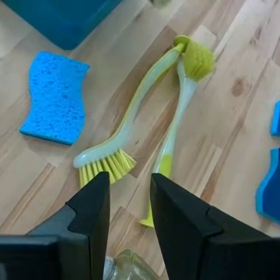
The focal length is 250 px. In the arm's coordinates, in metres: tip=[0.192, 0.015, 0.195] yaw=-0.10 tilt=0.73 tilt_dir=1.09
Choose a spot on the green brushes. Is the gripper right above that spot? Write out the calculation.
Green brushes: at (121, 135)
Where the gripper would land: (67, 210)
Offset right in the picture: about 0.057 m
Offset up in the picture: about 0.087 m
Picture right, in the arm's axes = (cos(yaw), sin(yaw)) = (cos(-0.10), sin(-0.10)) = (0.995, -0.100)
Picture up, in the arm's axes = (-sin(yaw), cos(yaw)) = (0.100, 0.995)
Move = offset right * picture right + offset up * picture up = 0.057 * (0.995, -0.100) + 0.087 * (0.100, 0.995) = (0.065, 0.081) m
Target = tip + move = (0.192, 0.015) + (0.065, 0.081) = (0.257, 0.096) m
Distance to move = sqrt(0.065^2 + 0.081^2) = 0.104 m
Lined up (within 0.02 m)? 0.104 >= 0.02, so no
